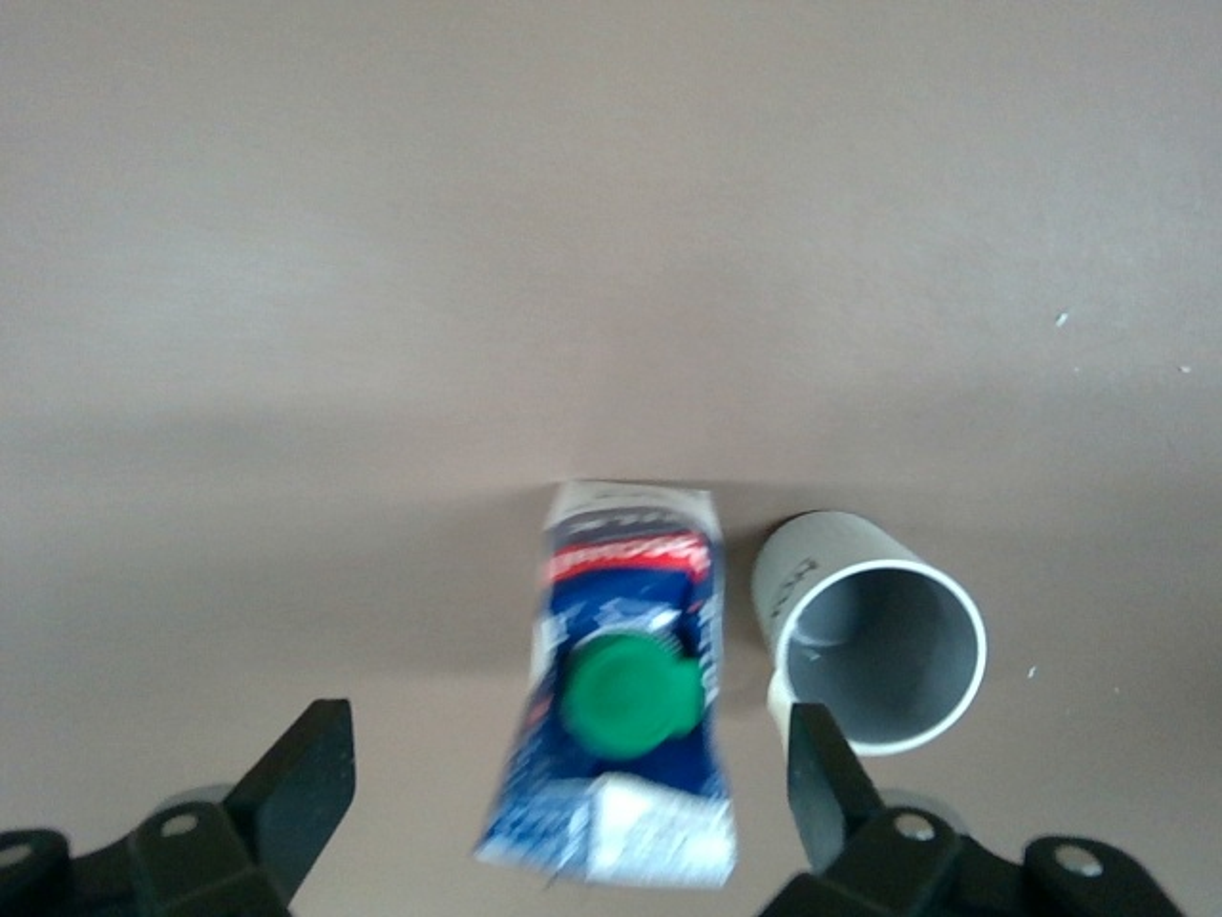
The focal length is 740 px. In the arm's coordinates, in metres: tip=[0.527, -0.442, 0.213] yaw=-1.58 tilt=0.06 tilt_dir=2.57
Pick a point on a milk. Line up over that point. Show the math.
Milk: at (623, 763)
Spot straight below the gripper: (581, 689)
Error right in the image ≈ 0.010 m
Error up in the image ≈ -0.021 m
Image right, in the arm's axes = (cos(yaw), sin(yaw)) = (cos(-1.58), sin(-1.58)) = (-0.009, -1.000)
Image up, in the arm's axes = (-sin(yaw), cos(yaw)) = (1.000, -0.009)
Move = error right × image right + error up × image up = 0.010 × (-0.009, -1.000) + (-0.021) × (1.000, -0.009) = (-0.021, -0.010) m
Target = tip + move = (0.527, -0.442) + (-0.021, -0.010) = (0.506, -0.452) m
Length of the move = √((-0.021)² + (-0.010)²) = 0.023 m
Already lined up (within 0.02 m)? 0.023 ≥ 0.02, so no
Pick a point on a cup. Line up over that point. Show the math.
Cup: at (875, 635)
Spot straight below the gripper: (581, 689)
Error right in the image ≈ 0.131 m
Error up in the image ≈ -0.052 m (measured parallel to the ground, though from here the point appears above the landing spot)
Image right, in the arm's axes = (cos(yaw), sin(yaw)) = (cos(-1.58), sin(-1.58)) = (-0.009, -1.000)
Image up, in the arm's axes = (-sin(yaw), cos(yaw)) = (1.000, -0.009)
Move = error right × image right + error up × image up = 0.131 × (-0.009, -1.000) + (-0.052) × (1.000, -0.009) = (-0.053, -0.131) m
Target = tip + move = (0.527, -0.442) + (-0.053, -0.131) = (0.474, -0.573) m
Length of the move = √((-0.053)² + (-0.131)²) = 0.141 m
Already lined up (within 0.02 m)? 0.141 ≥ 0.02, so no
